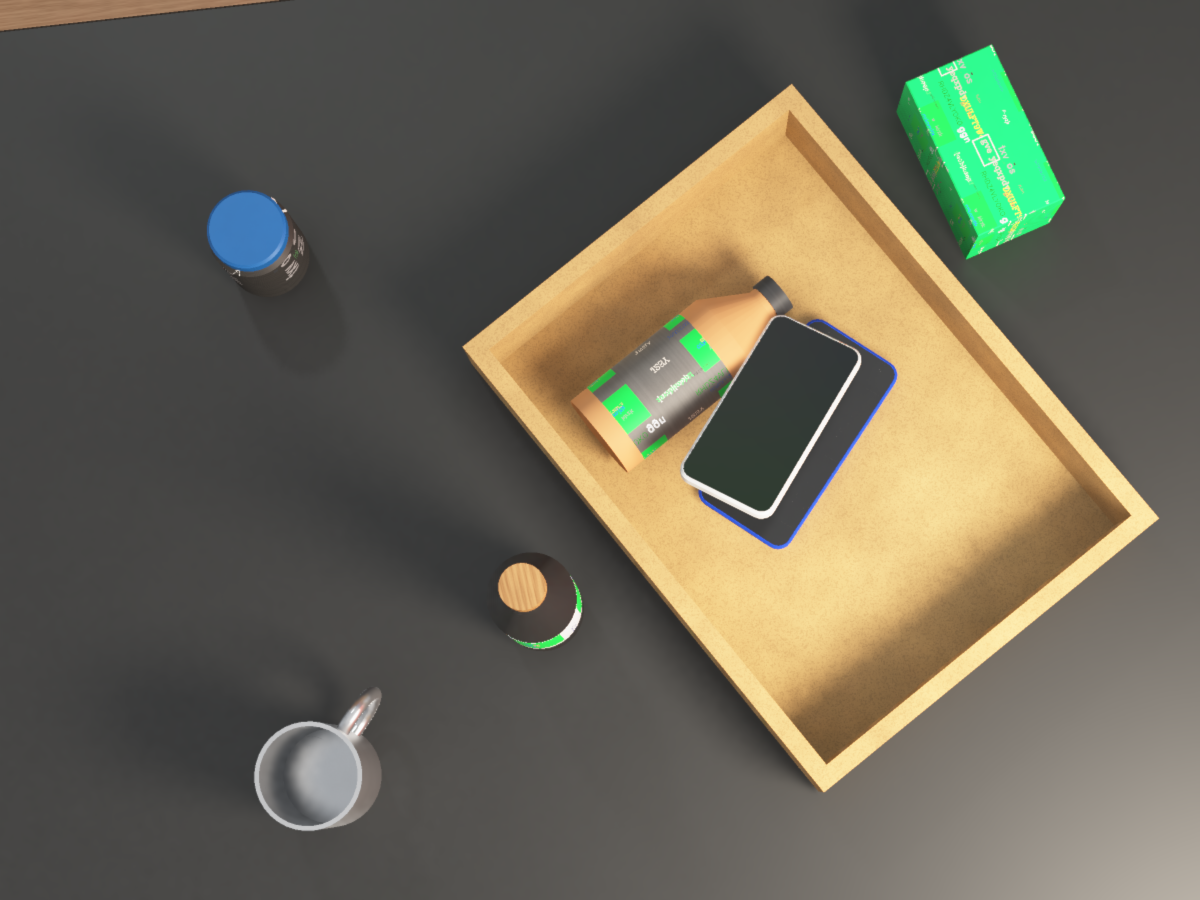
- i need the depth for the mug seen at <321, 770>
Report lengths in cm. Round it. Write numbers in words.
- one hundred eighty-two centimetres
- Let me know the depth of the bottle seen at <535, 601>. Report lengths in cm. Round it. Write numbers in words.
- one hundred sixty centimetres
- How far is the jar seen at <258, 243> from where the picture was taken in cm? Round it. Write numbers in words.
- one hundred seventy-seven centimetres
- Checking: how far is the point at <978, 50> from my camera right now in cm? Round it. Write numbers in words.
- one hundred seventy-nine centimetres
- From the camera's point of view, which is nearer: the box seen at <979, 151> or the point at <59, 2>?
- the box seen at <979, 151>
